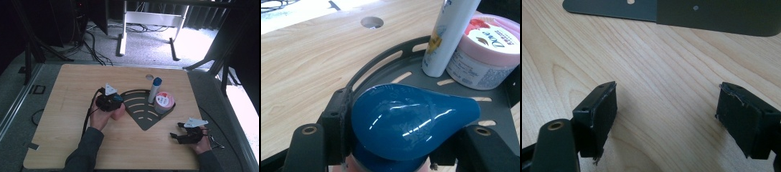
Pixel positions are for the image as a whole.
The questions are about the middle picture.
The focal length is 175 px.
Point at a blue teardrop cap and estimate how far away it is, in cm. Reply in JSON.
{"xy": [408, 120], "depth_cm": 7.2}
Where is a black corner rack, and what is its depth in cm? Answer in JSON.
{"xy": [504, 99], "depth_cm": 25.7}
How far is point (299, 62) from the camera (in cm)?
29.4
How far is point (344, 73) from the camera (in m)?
0.28
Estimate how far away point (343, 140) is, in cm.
7.9
